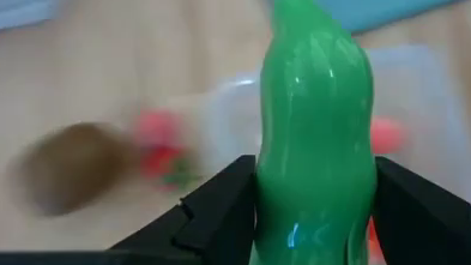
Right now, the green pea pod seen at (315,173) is 23 millimetres from the gripper tips.
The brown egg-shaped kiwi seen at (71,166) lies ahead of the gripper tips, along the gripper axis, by 119 millimetres.
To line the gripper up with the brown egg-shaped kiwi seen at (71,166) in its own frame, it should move 141 millimetres to the left and 64 millimetres down.
